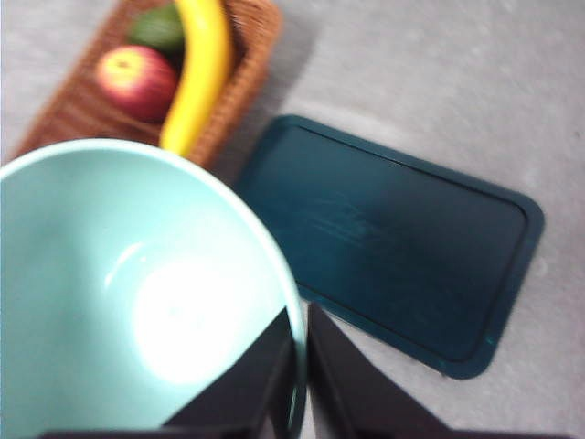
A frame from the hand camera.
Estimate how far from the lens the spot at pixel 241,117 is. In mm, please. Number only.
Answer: 439
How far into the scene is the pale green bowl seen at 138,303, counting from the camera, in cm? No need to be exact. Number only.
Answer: 16
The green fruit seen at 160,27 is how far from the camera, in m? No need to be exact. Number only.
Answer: 0.42
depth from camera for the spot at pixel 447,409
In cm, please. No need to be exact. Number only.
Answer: 32
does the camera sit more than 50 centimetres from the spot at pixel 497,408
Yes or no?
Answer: no
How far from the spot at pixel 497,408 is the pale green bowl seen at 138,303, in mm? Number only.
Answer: 278
